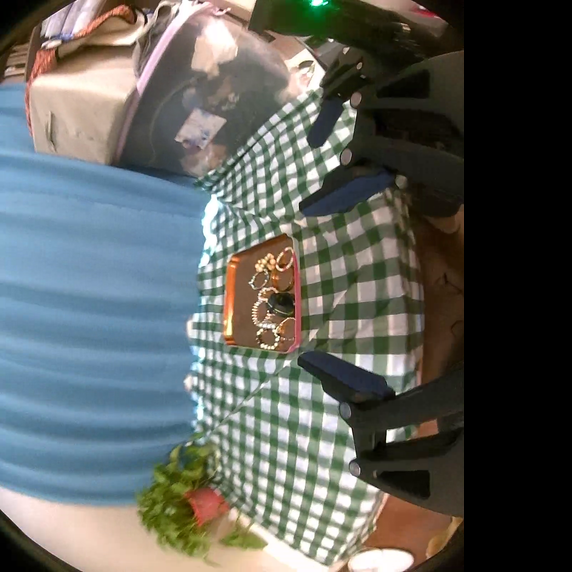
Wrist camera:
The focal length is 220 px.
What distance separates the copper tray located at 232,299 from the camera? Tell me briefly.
Estimated at 620 mm.
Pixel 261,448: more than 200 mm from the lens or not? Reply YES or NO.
YES
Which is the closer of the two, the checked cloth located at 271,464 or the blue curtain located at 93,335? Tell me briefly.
The checked cloth, it seems.
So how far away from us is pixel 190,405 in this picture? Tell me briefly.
Close to 689 mm.
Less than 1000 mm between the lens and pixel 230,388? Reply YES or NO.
YES
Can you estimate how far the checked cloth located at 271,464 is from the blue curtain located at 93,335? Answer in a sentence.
I get 620 mm.
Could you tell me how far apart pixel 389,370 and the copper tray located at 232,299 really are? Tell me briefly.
Somewhere around 449 mm.
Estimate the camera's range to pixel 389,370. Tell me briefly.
Depth: 254 mm.
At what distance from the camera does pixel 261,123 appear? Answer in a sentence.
It's 543 mm away.
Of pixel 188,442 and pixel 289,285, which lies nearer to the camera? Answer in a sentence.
Pixel 289,285 sits closer.
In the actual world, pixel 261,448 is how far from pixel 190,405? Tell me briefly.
Roughly 353 mm in a straight line.
